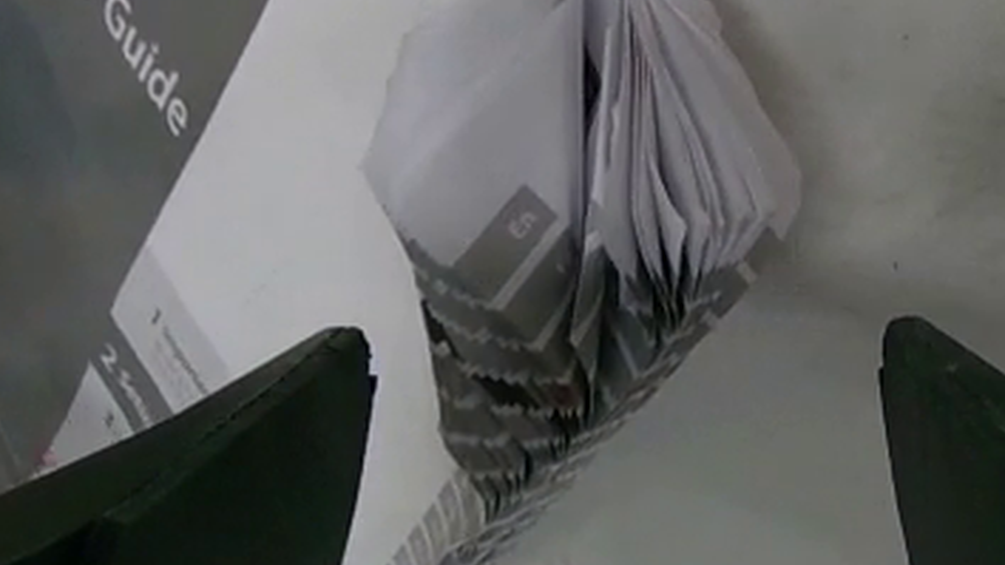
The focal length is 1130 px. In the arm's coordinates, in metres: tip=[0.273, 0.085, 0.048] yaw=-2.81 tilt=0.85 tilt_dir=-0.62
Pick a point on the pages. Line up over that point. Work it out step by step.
Pages: at (603, 151)
Where the gripper would land: (625, 346)
Error right in the image ~ 0.006 m
Error up in the image ~ 0.027 m
Image right, in the arm's axes = (cos(yaw), sin(yaw)) = (cos(-2.81), sin(-2.81)) = (-0.946, -0.326)
Image up, in the arm's axes = (-sin(yaw), cos(yaw)) = (0.326, -0.946)
Move = error right * image right + error up * image up = 0.006 * (-0.946, -0.326) + 0.027 * (0.326, -0.946) = (0.003, -0.027) m
New position = tip + move = (0.273, 0.085) + (0.003, -0.027) = (0.276, 0.058) m
Distance to move = sqrt(0.003**2 + (-0.027)**2) = 0.027 m
Already lined up (within 0.02 m)? 0.027 >= 0.02, so no
